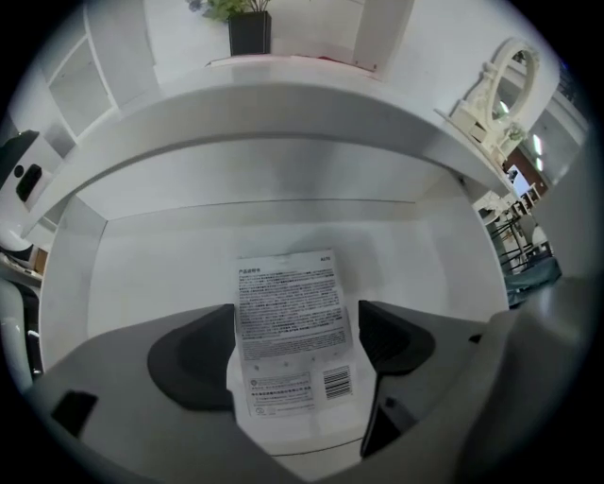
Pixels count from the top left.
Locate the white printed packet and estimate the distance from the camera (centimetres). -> (291, 322), 9.9 cm
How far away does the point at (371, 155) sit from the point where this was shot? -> Approximately 11.2 cm
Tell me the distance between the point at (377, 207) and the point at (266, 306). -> Approximately 17.2 cm
